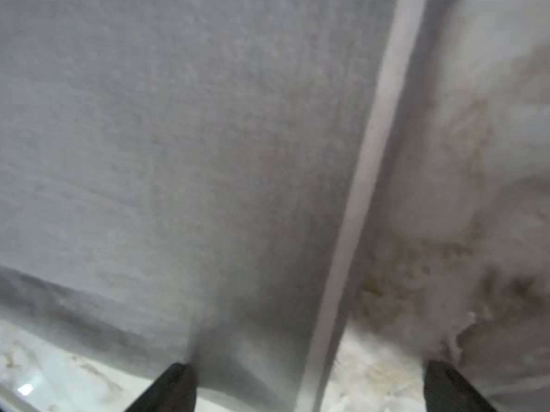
Aligning the TCP with the dark grey cloth at pixel (126, 83) requires a shift to the left.
To line the gripper up with the dark grey cloth at pixel (126, 83) in its own frame, it must move 8.0 centimeters up.
